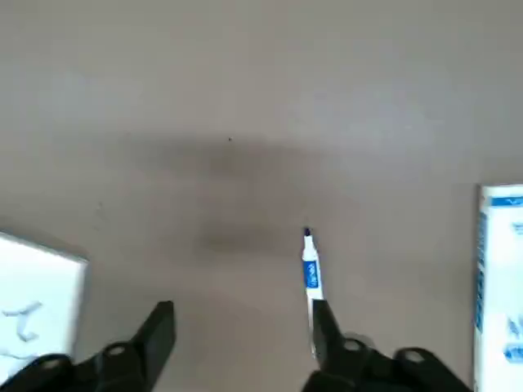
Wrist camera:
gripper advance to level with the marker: 5.9 inches
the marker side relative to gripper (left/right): right
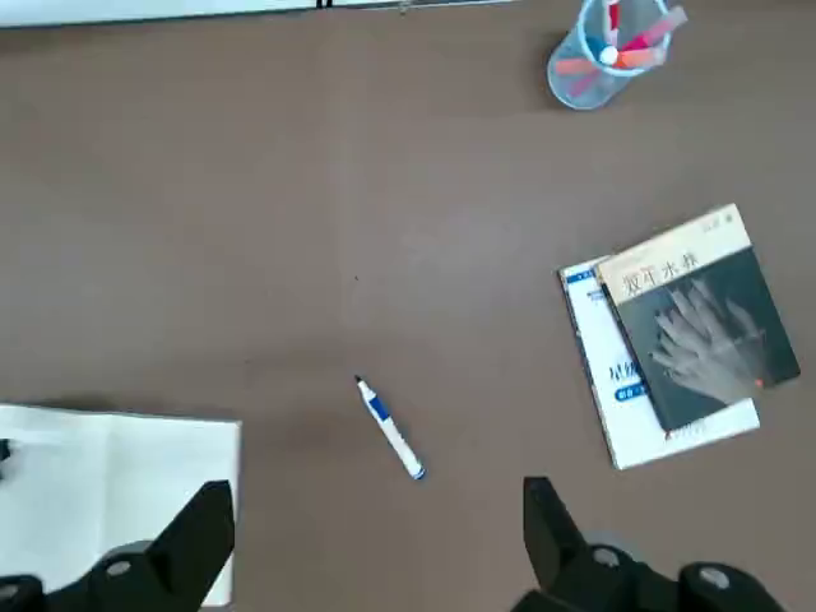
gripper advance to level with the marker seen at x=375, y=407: 15.3 inches
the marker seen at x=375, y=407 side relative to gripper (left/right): left
